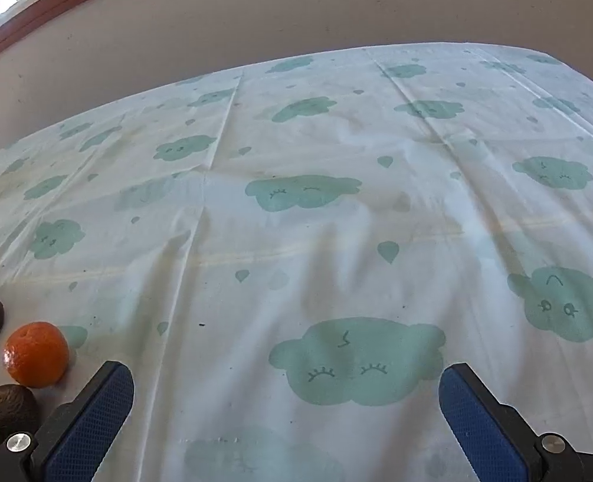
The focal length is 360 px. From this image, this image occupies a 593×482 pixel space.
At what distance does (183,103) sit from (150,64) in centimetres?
38.4

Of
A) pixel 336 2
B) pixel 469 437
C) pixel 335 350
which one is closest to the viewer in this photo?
pixel 469 437

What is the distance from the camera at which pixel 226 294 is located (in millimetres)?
180

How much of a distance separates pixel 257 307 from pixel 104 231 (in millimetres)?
151

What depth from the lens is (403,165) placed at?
0.238m

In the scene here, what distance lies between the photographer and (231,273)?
7.48 inches

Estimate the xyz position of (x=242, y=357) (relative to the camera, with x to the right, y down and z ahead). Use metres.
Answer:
(-0.023, 0.050, 0.151)

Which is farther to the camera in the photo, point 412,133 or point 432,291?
point 412,133

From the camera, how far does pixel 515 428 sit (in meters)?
0.067

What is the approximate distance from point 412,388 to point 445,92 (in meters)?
0.308

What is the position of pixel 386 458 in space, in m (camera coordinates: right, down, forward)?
(0.033, 0.076, 0.109)

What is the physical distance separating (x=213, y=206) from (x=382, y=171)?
114 millimetres

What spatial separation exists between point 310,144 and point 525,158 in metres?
0.168

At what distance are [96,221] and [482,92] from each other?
15.15 inches

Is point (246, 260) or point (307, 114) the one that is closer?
point (246, 260)

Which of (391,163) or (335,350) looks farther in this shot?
(391,163)

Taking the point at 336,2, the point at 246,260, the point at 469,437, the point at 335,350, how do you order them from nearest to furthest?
the point at 469,437
the point at 335,350
the point at 246,260
the point at 336,2

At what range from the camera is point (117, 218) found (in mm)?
254

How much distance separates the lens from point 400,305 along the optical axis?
0.158m

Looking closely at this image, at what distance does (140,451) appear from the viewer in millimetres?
122

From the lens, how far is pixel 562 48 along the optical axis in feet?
2.018

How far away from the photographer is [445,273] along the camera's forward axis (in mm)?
166

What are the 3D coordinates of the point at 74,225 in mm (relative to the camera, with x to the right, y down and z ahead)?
(-184, -15, 260)
